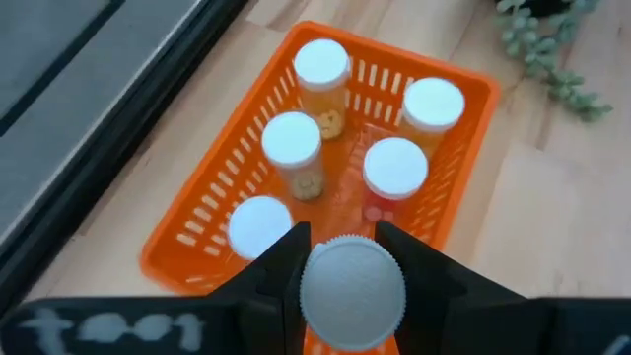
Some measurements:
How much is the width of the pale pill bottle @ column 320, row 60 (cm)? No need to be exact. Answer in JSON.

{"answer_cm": 2}

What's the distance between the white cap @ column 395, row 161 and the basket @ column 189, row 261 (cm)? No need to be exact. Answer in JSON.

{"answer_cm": 11}

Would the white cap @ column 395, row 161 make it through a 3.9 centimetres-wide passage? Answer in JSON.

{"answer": true}

